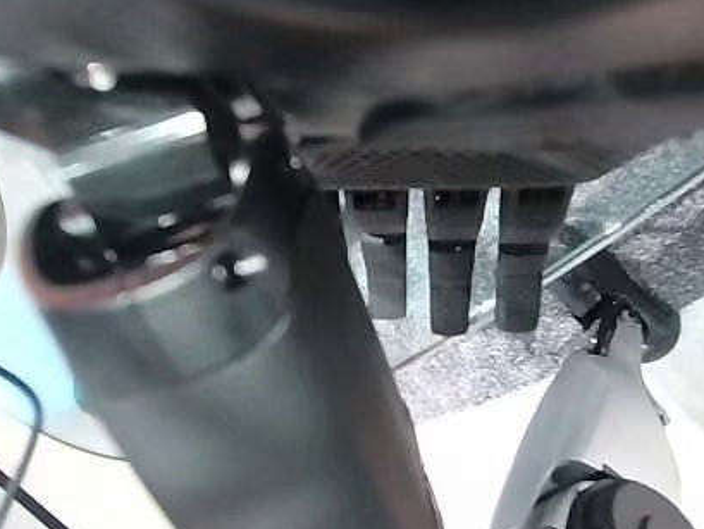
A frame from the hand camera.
closest to cam between point (531, 200) and point (207, 359)? point (207, 359)
closest to cam between point (592, 504) and point (410, 504)? point (410, 504)
Please give distance of point (410, 504) from point (207, 359). approx. 3.7 centimetres
what is distance of point (365, 374) to the camera approx. 6.3 centimetres
depth from camera for point (200, 161) approx. 5.5 centimetres
